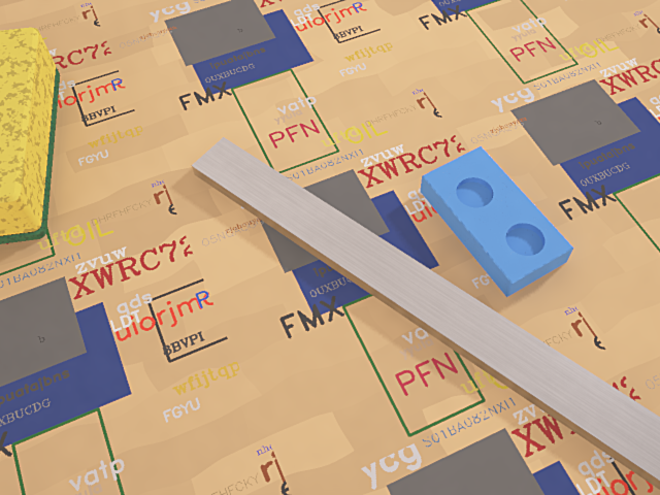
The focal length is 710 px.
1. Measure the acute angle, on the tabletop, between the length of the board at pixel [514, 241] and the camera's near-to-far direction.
~28 degrees
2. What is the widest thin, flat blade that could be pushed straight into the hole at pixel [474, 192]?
~0.7 inches
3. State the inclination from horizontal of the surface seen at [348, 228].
~0 degrees
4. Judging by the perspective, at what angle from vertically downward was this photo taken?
~32 degrees
